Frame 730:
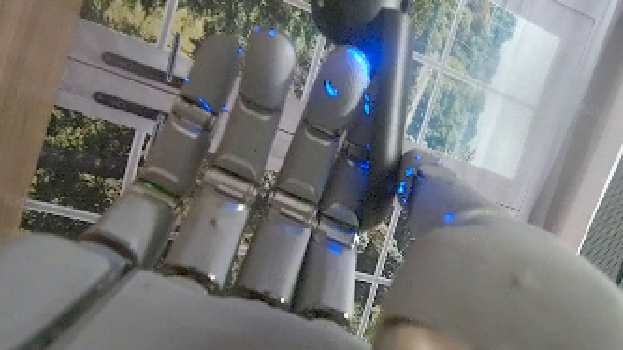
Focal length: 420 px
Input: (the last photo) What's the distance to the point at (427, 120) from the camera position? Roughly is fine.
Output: 25 inches
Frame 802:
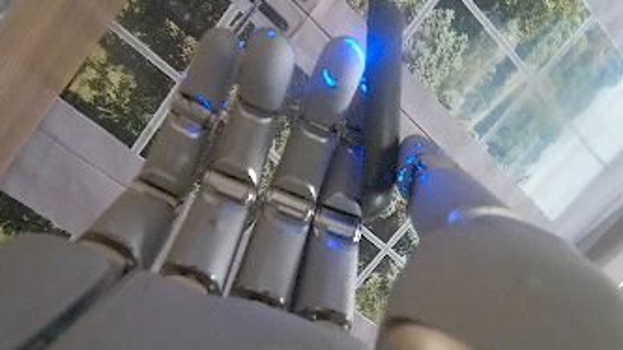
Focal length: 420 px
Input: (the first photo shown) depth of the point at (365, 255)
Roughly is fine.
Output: 25 inches
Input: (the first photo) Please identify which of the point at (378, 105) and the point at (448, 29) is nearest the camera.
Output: the point at (378, 105)
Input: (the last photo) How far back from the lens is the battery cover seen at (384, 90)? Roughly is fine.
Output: 5 inches
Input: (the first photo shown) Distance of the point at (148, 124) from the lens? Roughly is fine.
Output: 21 inches
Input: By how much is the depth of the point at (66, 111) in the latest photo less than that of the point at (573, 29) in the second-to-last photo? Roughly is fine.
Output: 5 inches
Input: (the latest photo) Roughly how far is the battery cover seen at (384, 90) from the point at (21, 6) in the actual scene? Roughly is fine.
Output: 12 inches
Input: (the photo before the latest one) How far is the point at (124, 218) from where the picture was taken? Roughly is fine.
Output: 4 inches
